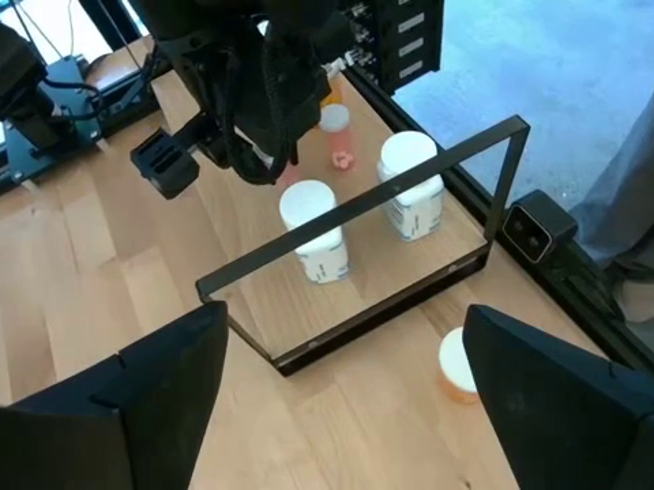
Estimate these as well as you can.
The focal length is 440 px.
**Estimate how far from the lens point x=2, y=236 is. (in inches) A rough figure will do.**
21 in

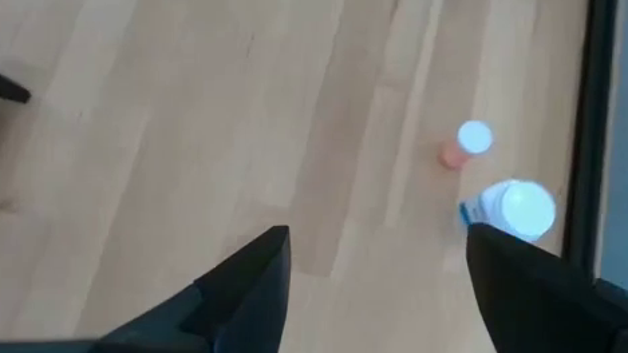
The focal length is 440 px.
**Estimate how far from the lens point x=410, y=91 is. (in inches) A rough figure will do.**
16 in

